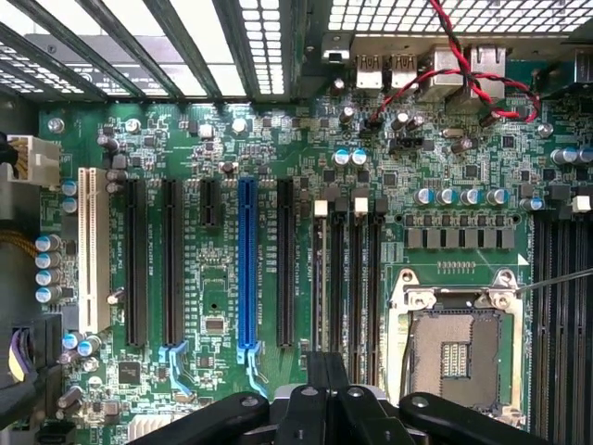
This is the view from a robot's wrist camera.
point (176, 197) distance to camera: 19.7 centimeters
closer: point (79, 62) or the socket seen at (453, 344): point (79, 62)
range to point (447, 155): 20.3 centimeters
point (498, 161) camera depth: 20.3 centimeters
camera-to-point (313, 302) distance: 20.3 centimeters
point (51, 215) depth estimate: 20.0 centimeters
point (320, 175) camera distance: 20.3 centimeters
